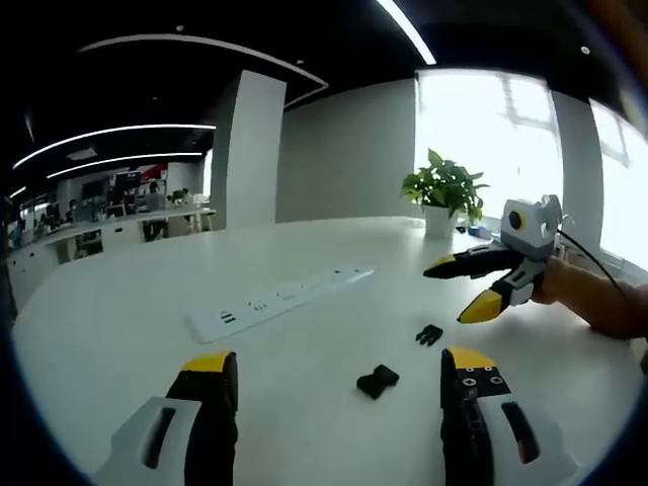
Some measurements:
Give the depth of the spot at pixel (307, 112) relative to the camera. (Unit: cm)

278.8 centimetres

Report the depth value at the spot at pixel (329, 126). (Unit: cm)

261.5 centimetres

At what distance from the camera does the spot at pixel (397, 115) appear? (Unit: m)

2.060 metres

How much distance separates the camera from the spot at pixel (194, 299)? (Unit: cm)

22.8 centimetres

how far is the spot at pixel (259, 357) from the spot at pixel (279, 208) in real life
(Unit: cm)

352.9 centimetres

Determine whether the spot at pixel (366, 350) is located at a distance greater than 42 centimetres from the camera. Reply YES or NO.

NO

